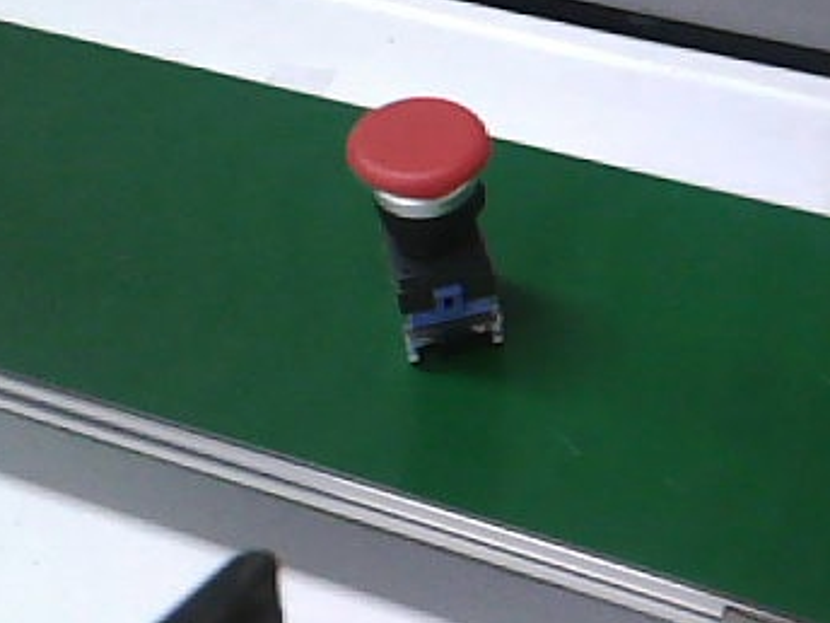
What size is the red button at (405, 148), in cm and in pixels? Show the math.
Physical span ~ 3.7 cm
Edge pixels: (348, 148), (491, 148)
Apparent span = 491 - 348 = 143 px
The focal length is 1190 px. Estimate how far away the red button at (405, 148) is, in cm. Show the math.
Distance from the camera = focal length * physical span / apparent span = 1190 * 3.7 / 143 = 30.8 cm
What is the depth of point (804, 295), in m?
0.377
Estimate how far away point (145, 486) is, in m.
0.416
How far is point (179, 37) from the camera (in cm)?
58.8
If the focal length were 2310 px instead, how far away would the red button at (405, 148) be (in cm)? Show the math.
Distance from the camera = focal length * physical span / apparent span = 2310 * 3.7 / 143 = 59.8 cm
